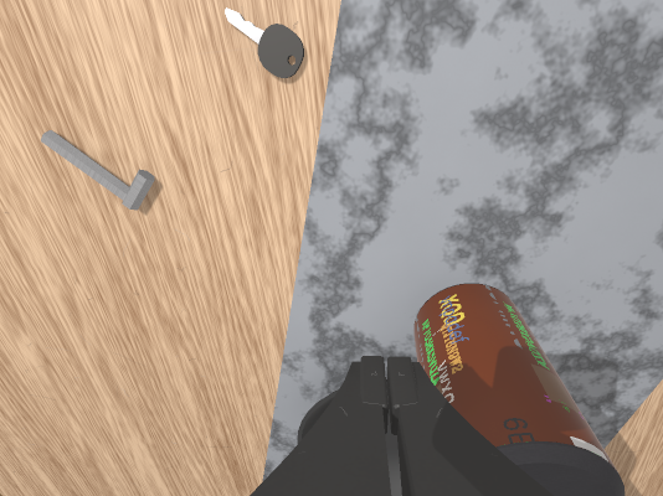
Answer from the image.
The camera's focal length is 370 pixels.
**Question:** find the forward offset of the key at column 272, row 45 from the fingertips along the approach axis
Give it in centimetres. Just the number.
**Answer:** 12.7

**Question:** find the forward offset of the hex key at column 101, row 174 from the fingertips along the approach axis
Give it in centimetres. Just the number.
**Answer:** 13.1

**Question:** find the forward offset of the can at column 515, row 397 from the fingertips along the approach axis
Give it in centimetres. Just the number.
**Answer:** 3.1

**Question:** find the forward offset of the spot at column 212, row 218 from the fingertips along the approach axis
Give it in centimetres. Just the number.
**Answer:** 13.6

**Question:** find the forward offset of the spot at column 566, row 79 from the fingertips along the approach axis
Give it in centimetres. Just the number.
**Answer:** 12.2

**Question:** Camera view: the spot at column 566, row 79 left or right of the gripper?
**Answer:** right

